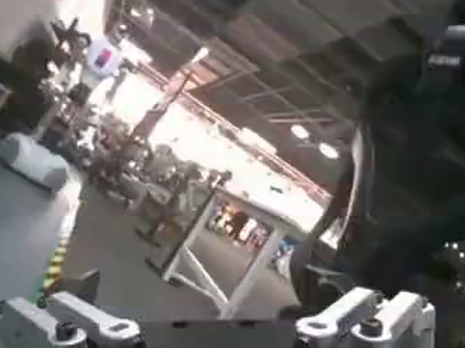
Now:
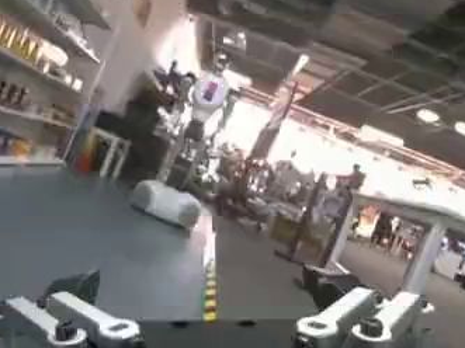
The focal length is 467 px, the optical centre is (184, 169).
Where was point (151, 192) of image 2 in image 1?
[20, 147]
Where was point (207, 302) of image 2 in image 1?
[51, 268]
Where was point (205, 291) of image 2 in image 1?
[53, 257]
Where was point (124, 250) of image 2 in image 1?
out of view
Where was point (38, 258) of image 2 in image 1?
out of view
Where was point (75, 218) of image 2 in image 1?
out of view
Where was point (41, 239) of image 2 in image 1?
out of view
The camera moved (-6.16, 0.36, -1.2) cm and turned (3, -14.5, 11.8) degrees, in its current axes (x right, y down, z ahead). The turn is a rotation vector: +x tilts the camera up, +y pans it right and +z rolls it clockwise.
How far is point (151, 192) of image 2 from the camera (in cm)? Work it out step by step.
Match in image 1: (20, 147)
Lens distortion: small
Without the rotation = (20, 147) rotated by (-3, 14.5, -11.8) degrees = (145, 192)
Shift in x = 145 − 151 = -6 px, too small to triangulate
Depth by eye ≈ 391.6 cm
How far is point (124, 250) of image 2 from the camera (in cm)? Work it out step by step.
Match in image 1: out of view, so can't triangulate
Depth by eye ≈ 249.9 cm
